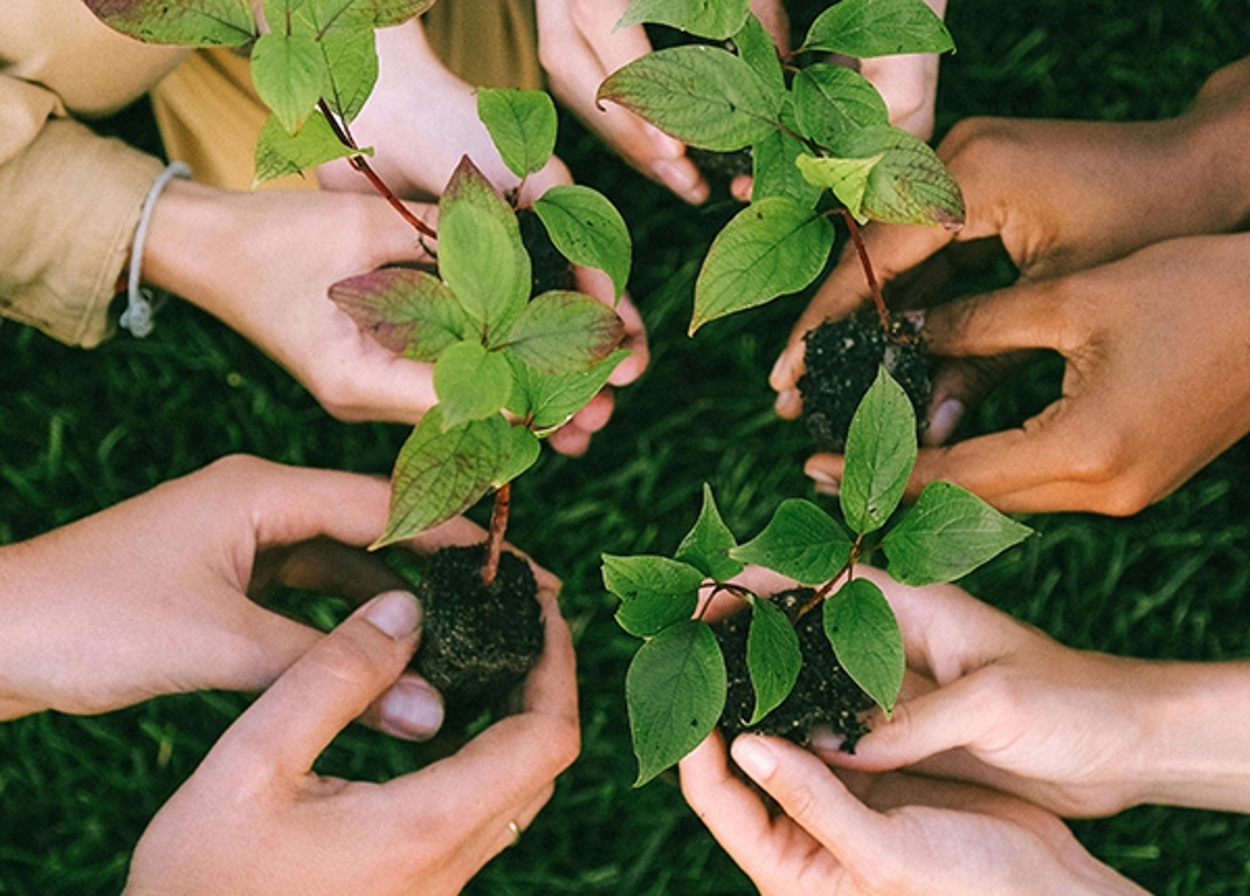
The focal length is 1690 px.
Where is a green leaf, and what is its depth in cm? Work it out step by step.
Pixel: (698, 96)
Edges: (609, 76), (778, 113)
Span in the image = sqrt((778 - 609)^2 + (113 - 76)^2) = 173 px
Real span: about 4.6 cm
Depth = focal length * real span / span in the image = 1690 * 4.6 / 173 = 44.9 cm
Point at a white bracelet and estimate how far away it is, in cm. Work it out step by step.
Pixel: (134, 288)
Edges: (130, 330), (169, 163)
Span in the image = sqrt((169 - 130)^2 + (330 - 163)^2) = 171 px
Real span: about 6.4 cm
Depth = focal length * real span / span in the image = 1690 * 6.4 / 171 = 63.3 cm
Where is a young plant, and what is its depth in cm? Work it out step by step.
Pixel: (811, 561)
Edges: (632, 711), (957, 486)
Span in the image = sqrt((957 - 632)^2 + (711 - 486)^2) = 395 px
Real span: about 10.7 cm
Depth = focal length * real span / span in the image = 1690 * 10.7 / 395 = 45.8 cm
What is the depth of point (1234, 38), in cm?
75.0
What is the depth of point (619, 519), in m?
0.697
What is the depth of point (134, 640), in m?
0.560
